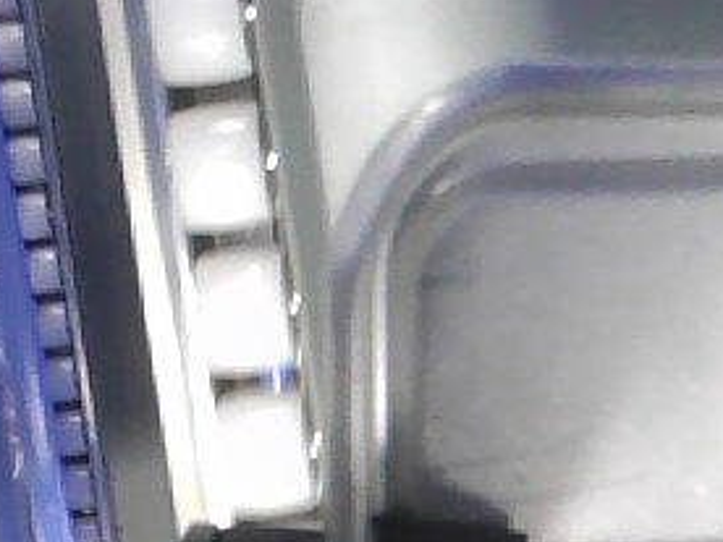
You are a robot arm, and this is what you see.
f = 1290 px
[request] the depth at point <559, 30>?
1) 30.1 centimeters 2) 16.9 centimeters 3) 9.5 centimeters
[reply] 1
[request] Point <559, 30> from point <582, 291>, distance?
1) 18.6 centimeters 2) 9.1 centimeters
[reply] 1
[request] how far away is point <485, 239> from the camera in this shot
1) 12.2 centimeters 2) 18.3 centimeters
[reply] 1
[request] Tell me how far it is between point <485, 239> and point <273, 100>.
1) 82.2 centimeters 2) 37.9 centimeters 3) 17.5 centimeters
[reply] 3
